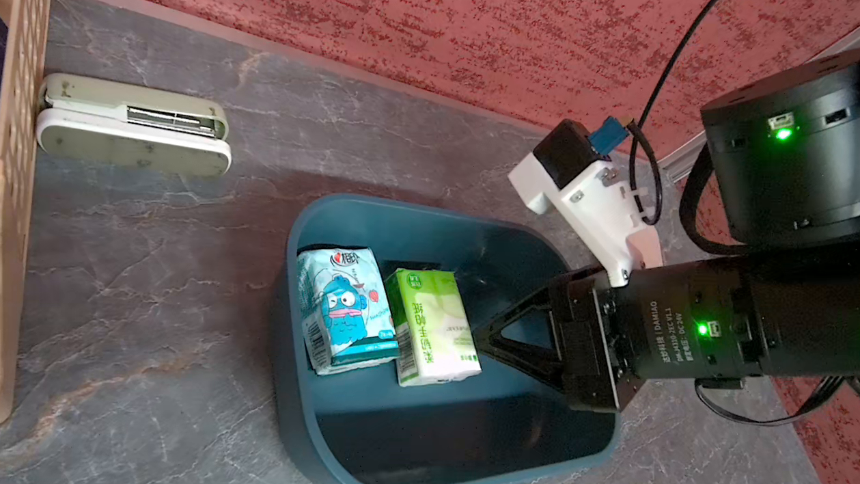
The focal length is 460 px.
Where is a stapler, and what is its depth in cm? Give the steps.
Location: (133, 124)
Endpoints: (130, 166), (142, 86)
Apparent size = sqrt((142 - 130)**2 + (166 - 86)**2) = 81 px
True size ~ 4.6 cm
Depth = focal length * true size / apparent size = 460 * 4.6 / 81 = 26.1 cm
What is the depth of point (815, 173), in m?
0.178
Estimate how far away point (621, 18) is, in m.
0.493
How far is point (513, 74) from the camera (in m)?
0.536
